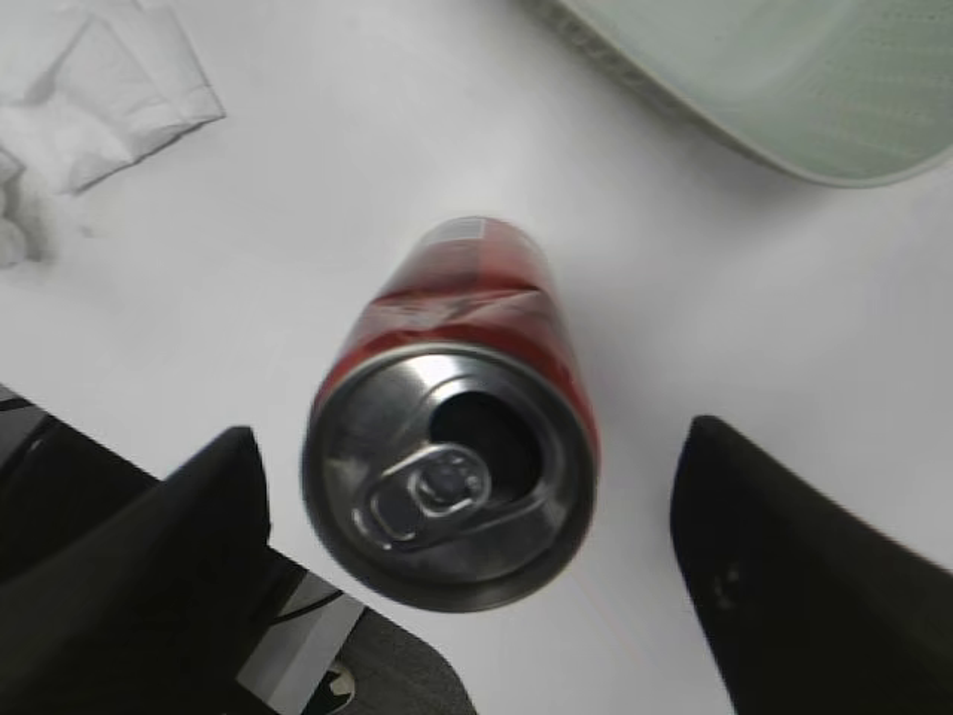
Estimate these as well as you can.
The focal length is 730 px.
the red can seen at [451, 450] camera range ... 0.124 metres.
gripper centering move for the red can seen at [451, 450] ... Left 0.003 metres, up 0.003 metres.
